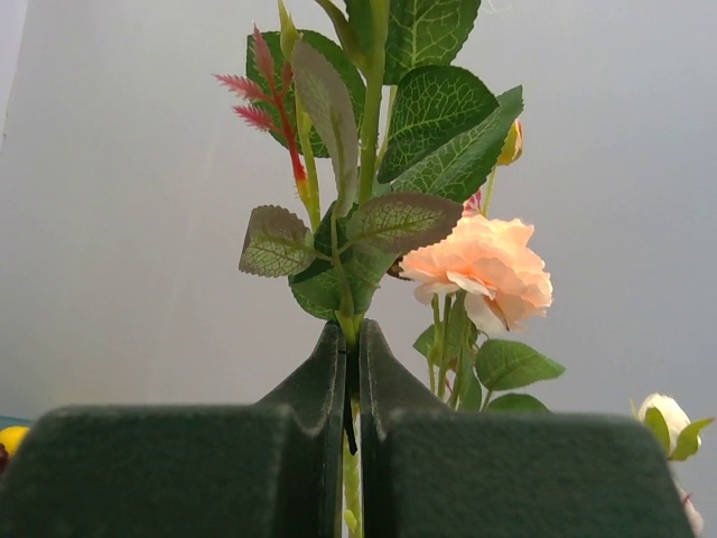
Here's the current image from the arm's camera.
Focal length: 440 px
Q: So how far away from us is the green stems at (356, 325) in this picture in centimeters?
A: 12.7 cm
Q: So how far away from us is the peach bloom at (483, 269) in this picture in centimeters?
A: 21.0 cm
Q: So how far away from us is the spot at (122, 416) in this picture in centimeters?
A: 3.4 cm
Q: So how far away from us is the spot at (167, 246) in this picture in centimeters?
A: 65.5 cm
Q: So how far away from us is the spot at (443, 94) in this picture in centimeters?
A: 11.0 cm
Q: So how far away from us is the spot at (17, 260) in this picture in centimeters?
A: 72.3 cm
Q: Could you work out the distance between the peach bloom at (483, 269) and the spot at (167, 246) in centimeters?
A: 56.4 cm
